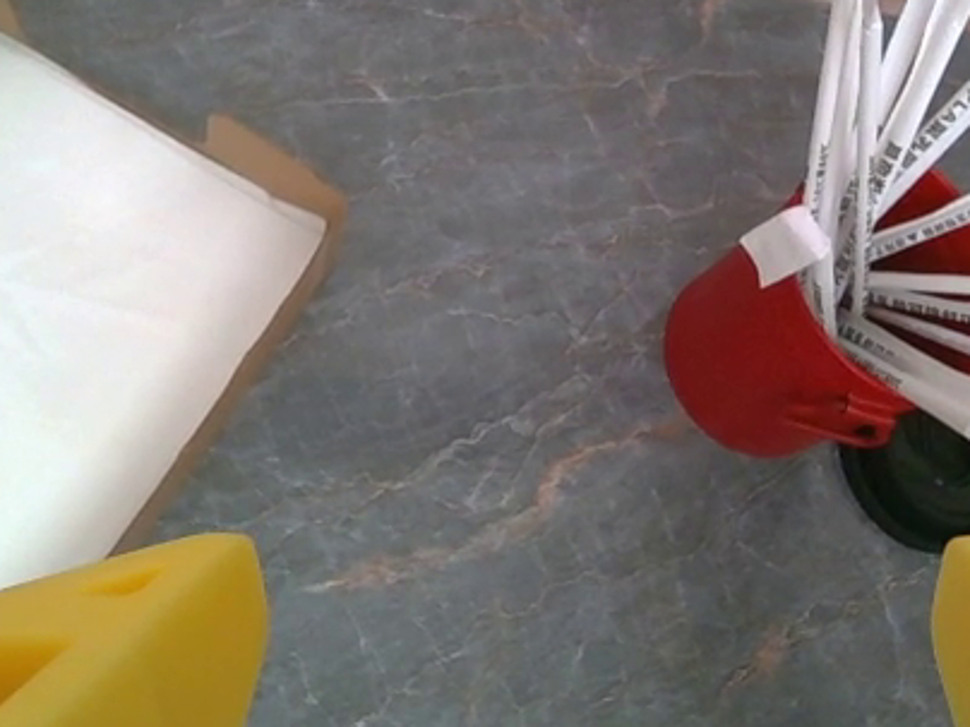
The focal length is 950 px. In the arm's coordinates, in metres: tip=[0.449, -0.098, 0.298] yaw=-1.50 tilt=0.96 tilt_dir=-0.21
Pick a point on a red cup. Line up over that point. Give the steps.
Red cup: at (759, 377)
Where the gripper would land: (323, 658)
Gap right in the image ≈ 0.144 m
Gap up in the image ≈ 0.097 m
Image right, in the arm's axes = (cos(yaw), sin(yaw)) = (cos(-1.50), sin(-1.50)) = (0.071, -0.997)
Image up, in the arm's axes = (-sin(yaw), cos(yaw)) = (0.997, 0.071)
Move = gap right × image right + gap up × image up = 0.144 × (0.071, -0.997) + 0.097 × (0.997, 0.071) = (0.107, -0.137) m
Goal = tip + move = (0.449, -0.098) + (0.107, -0.137) = (0.556, -0.235) m
Length of the move = √(0.107² + (-0.137)²) = 0.174 m
Lined up already (within 0.02 m)? 0.174 ≥ 0.02, so no
